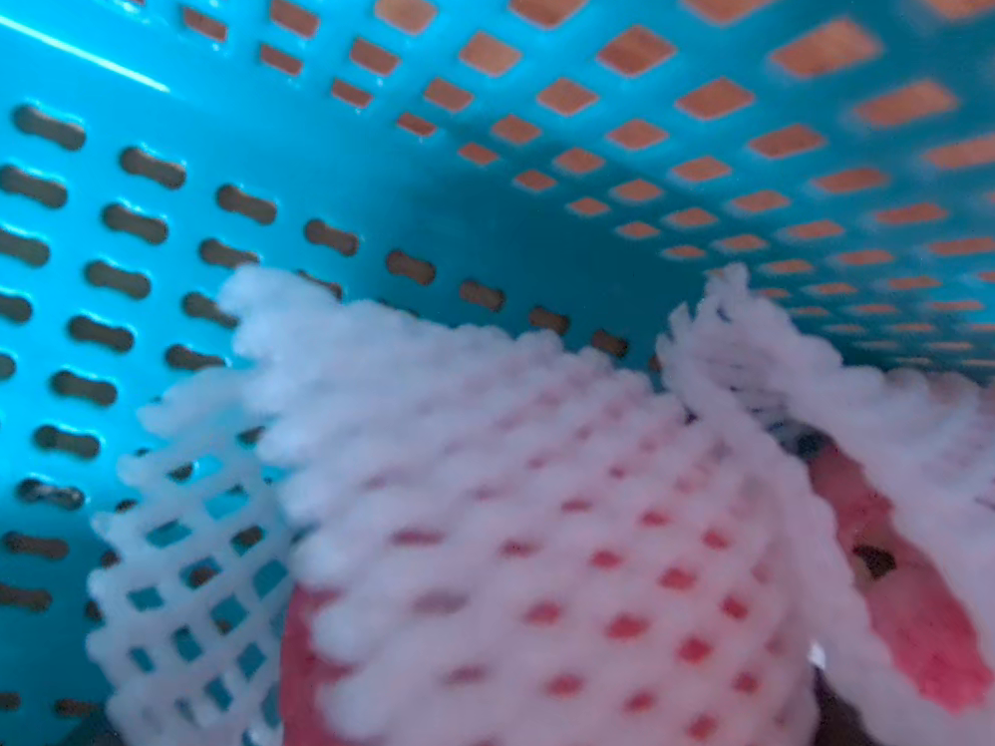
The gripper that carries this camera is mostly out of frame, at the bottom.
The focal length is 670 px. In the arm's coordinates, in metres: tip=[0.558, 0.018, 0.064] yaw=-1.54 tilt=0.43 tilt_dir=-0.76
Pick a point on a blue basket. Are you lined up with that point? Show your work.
Blue basket: pixel (8, 32)
Going straight down, the gripper lands at: (415, 558)
Error right in the image ≈ -0.061 m
Error up in the image ≈ 0.088 m
Image right, in the arm's axes = (cos(yaw), sin(yaw)) = (cos(-1.54), sin(-1.54)) = (0.031, -1.000)
Image up, in the arm's axes = (-sin(yaw), cos(yaw)) = (1.000, 0.031)
Move = error right · image right + error up · image up = -0.061 · (0.031, -1.000) + 0.088 · (1.000, 0.031) = (0.086, 0.064) m
Target = tip + move = (0.558, 0.018) + (0.086, 0.064) = (0.644, 0.082) m
Length of the move = √(0.086² + 0.064²) = 0.107 m
Lined up (within 0.02 m)? 0.107 ≥ 0.02, so no
